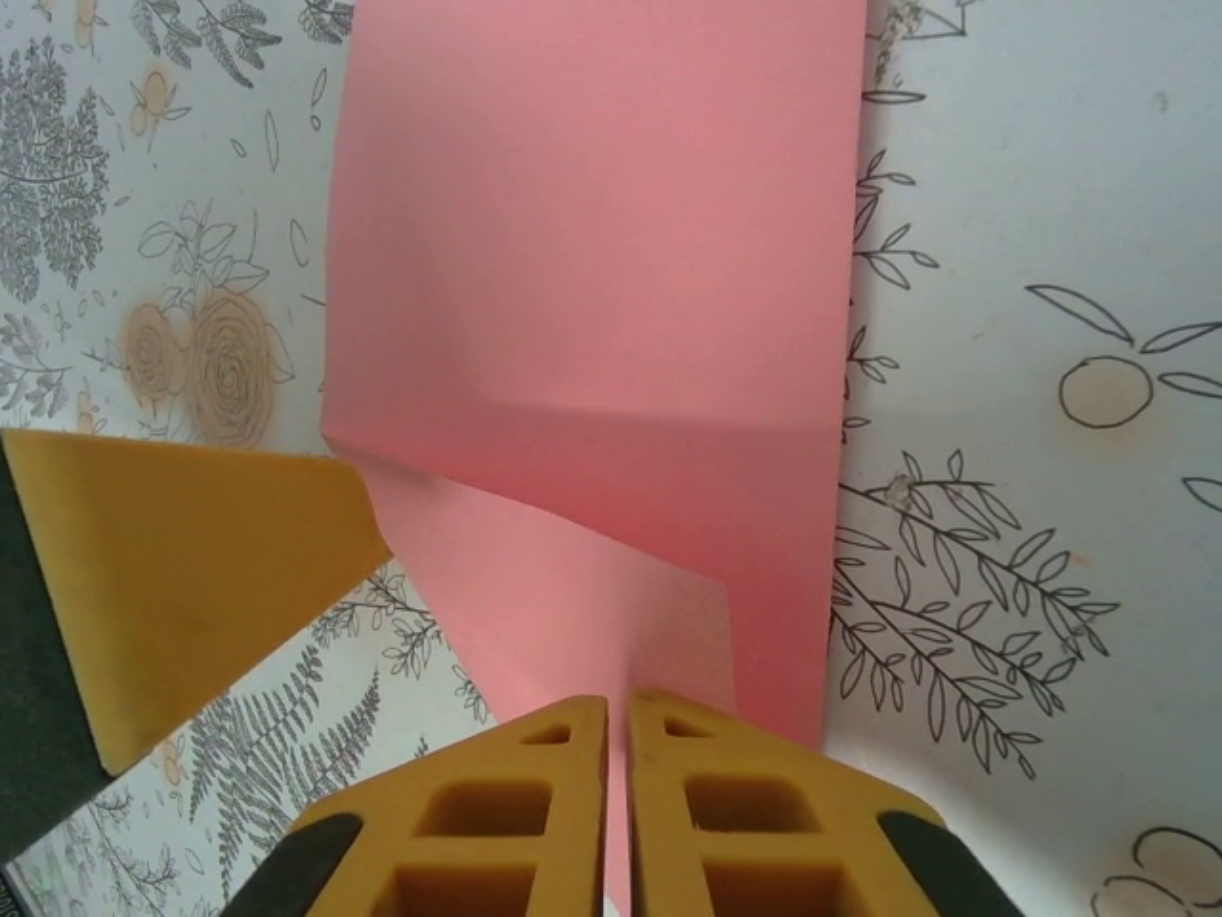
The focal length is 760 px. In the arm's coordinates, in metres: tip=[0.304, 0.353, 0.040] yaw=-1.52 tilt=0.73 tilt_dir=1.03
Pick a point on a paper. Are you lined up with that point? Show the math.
Paper: at (592, 247)
Where the gripper would land if it went straight down: (660, 706)
Offset right in the image: about -0.018 m
Offset up in the image: about 0.064 m
Image right, in the arm's axes = (cos(yaw), sin(yaw)) = (cos(-1.52), sin(-1.52)) = (0.051, -0.999)
Image up, in the arm's axes = (-sin(yaw), cos(yaw)) = (0.999, 0.051)
Move = offset right * image right + offset up * image up = -0.018 * (0.051, -0.999) + 0.064 * (0.999, 0.051) = (0.063, 0.021) m
Goal = tip + move = (0.304, 0.353) + (0.063, 0.021) = (0.367, 0.374) m
Distance to move = sqrt(0.063^2 + 0.021^2) = 0.066 m
Lined up (within 0.02 m)? 0.066 >= 0.02, so no
